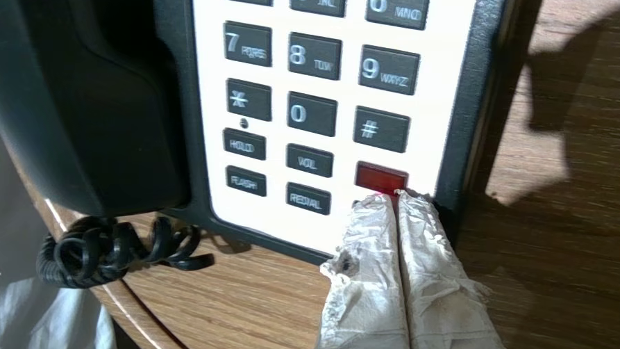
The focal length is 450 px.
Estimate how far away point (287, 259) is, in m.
0.178
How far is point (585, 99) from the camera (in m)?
0.116
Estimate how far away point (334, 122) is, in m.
0.113
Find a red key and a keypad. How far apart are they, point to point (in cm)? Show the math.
Red key: at (380, 176), depth ≈ 11.6 cm
Keypad: at (318, 88), depth ≈ 11.0 cm
Offset across the image ≈ 2.6 cm
Depth offset = 11.6 - 11.0 = 0.6 cm
Straight-line distance = √(offset across the image² + depth offset²) = √(2.6² + 0.6²) = 2.7 cm
